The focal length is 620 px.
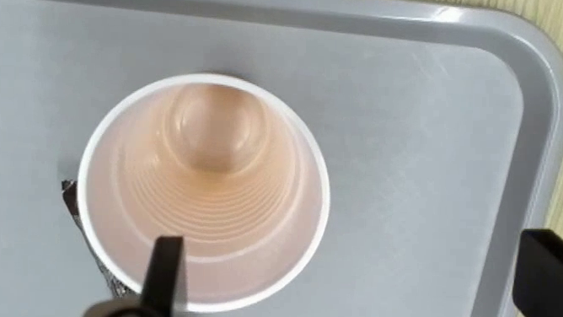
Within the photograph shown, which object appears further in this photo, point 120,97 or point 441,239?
point 441,239

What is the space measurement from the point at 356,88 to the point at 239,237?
111mm

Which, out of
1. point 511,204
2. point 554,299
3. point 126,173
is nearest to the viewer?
point 554,299

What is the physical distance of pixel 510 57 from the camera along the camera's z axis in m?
0.336

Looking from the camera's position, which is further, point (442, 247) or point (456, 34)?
point (442, 247)

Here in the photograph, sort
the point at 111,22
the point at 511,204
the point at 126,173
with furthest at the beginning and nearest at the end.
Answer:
the point at 511,204
the point at 111,22
the point at 126,173

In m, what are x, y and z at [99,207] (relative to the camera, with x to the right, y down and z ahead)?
(-0.070, 0.019, 0.232)

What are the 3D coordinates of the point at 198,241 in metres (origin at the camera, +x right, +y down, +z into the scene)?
(-0.038, 0.038, 0.279)

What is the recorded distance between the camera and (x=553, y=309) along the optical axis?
0.143 meters

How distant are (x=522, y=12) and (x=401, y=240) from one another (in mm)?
140

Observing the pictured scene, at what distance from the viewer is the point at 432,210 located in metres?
0.362

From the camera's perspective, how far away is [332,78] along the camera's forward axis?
1.103ft

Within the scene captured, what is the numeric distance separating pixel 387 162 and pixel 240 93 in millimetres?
91

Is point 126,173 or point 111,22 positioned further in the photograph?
point 111,22

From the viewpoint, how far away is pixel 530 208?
1.147 feet

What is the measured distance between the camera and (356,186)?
355mm

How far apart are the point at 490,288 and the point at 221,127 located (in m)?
0.186

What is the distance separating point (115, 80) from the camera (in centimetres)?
32.8

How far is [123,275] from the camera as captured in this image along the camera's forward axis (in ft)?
0.743

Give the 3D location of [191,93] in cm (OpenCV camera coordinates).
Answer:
(-4.9, -3.5, 33.3)

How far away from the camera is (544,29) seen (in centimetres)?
34.0

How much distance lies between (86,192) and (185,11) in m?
0.135

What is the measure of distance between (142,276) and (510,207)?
0.731 ft
